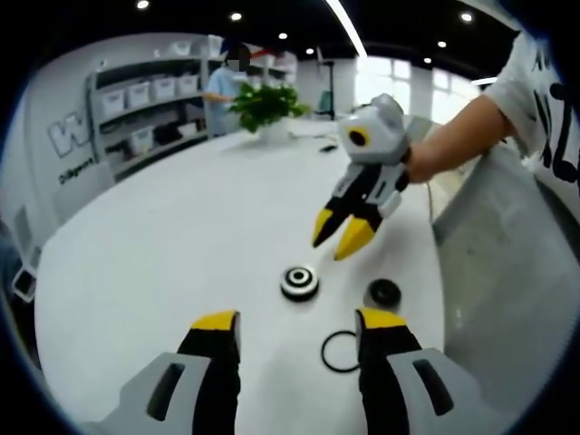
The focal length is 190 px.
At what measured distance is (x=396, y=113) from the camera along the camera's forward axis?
165mm

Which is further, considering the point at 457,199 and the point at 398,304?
the point at 457,199

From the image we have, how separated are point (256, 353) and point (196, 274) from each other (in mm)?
138

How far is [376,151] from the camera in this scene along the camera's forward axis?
197 mm

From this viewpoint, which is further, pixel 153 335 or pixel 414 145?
pixel 414 145

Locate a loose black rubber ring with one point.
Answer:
(341, 352)

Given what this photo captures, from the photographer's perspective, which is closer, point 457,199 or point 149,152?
point 457,199

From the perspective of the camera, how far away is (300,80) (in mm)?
4055

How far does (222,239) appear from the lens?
29.0 centimetres

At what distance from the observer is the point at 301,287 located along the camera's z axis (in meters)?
0.194

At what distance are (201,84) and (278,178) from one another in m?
2.304

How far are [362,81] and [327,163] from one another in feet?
15.867

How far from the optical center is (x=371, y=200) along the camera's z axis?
0.646 ft

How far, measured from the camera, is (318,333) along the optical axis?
0.165 metres

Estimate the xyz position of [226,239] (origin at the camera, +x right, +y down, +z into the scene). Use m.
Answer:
(-0.106, 0.028, 0.289)

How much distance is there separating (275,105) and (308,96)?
4.455m

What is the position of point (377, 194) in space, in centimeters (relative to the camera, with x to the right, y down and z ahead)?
(9.3, -3.0, 19.6)

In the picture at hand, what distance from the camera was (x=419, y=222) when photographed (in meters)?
0.307
